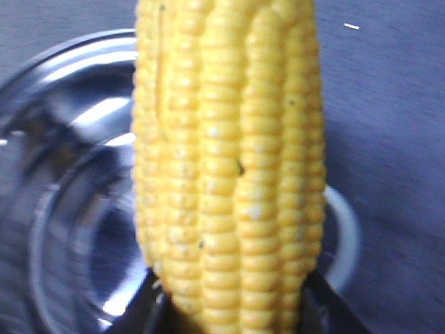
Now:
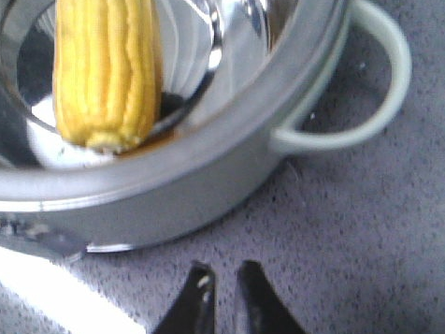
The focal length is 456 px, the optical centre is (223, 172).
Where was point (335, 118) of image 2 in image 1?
hidden
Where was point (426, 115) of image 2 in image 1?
[438, 232]
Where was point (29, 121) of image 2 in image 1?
[98, 318]
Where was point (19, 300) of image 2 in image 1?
out of view
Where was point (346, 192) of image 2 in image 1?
[380, 322]
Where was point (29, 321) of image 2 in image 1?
out of view
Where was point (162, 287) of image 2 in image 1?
out of view
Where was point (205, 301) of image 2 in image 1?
on the gripper
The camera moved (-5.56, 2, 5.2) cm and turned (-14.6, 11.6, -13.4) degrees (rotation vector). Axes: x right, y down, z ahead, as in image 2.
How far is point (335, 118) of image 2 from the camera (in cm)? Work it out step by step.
Match in image 1: hidden, so can't triangulate
Estimated depth ≈ 30.8 cm
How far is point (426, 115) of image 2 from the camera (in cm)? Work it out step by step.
Match in image 1: (438, 232)
Lens distortion: small
Corrected for the turn = (438, 232) rotated by (14.6, -11.6, 13.4) degrees = (327, 150)
Disparity in x = 327 - 426 = -99 px
Pixels from centre = 327 - 223 = 104 px
Depth = (focal length * move right - pixels from centre * move ahead) / disparity = (456 * (-5.56) - 104 * 5.2) / (-99) = (-2535.36 - 540.8) / (-99) = -3076.16 / (-99) = 31.1 cm
